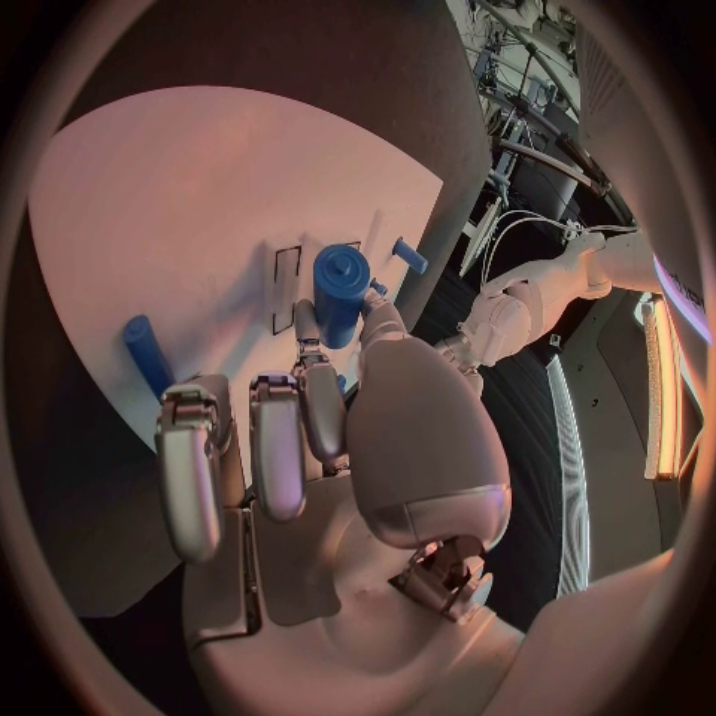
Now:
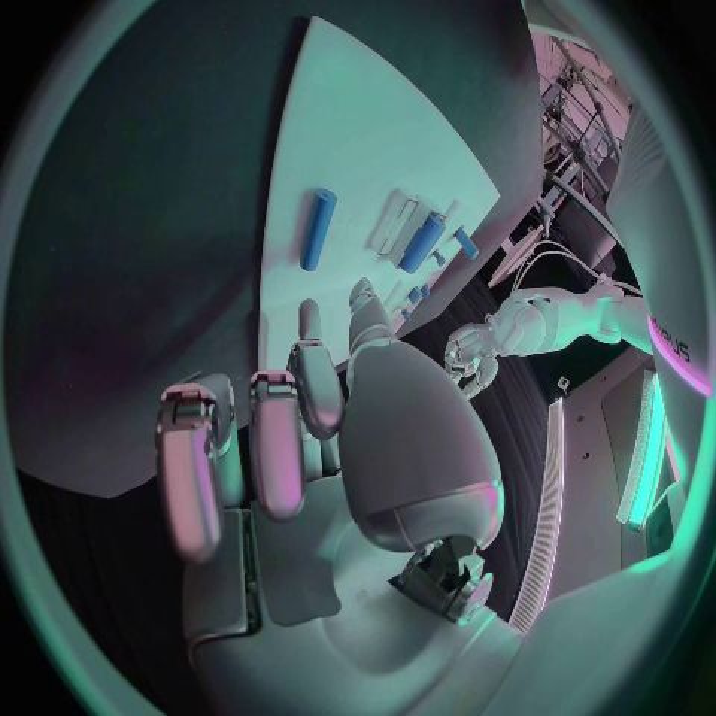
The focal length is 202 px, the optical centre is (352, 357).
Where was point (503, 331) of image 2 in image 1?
[480, 340]
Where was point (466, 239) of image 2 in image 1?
[409, 252]
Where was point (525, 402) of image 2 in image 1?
[522, 374]
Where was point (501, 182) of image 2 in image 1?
[440, 165]
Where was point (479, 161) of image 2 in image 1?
[397, 147]
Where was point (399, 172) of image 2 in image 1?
[253, 222]
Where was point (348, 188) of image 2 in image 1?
[179, 292]
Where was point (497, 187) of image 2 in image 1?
[436, 172]
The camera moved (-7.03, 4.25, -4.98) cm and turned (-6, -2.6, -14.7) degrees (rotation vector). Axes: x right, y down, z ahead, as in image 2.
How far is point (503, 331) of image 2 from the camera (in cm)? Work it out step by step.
Match in image 1: (480, 340)
Lens distortion: too large to triangulate
Estimated depth ≈ 32.9 cm
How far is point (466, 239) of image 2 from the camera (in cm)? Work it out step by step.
Match in image 1: (409, 252)
Lens distortion: too large to triangulate
Estimated depth ≈ 25.8 cm
